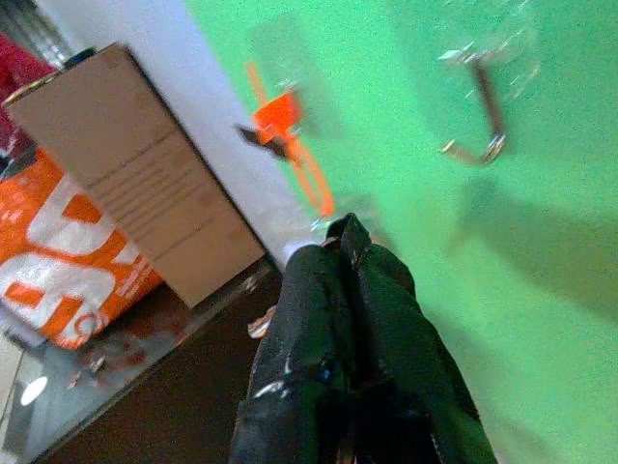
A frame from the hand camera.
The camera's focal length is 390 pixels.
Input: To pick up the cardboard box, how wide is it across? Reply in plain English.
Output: About 0.159 metres.
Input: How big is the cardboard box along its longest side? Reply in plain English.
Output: I'd say 0.383 metres.
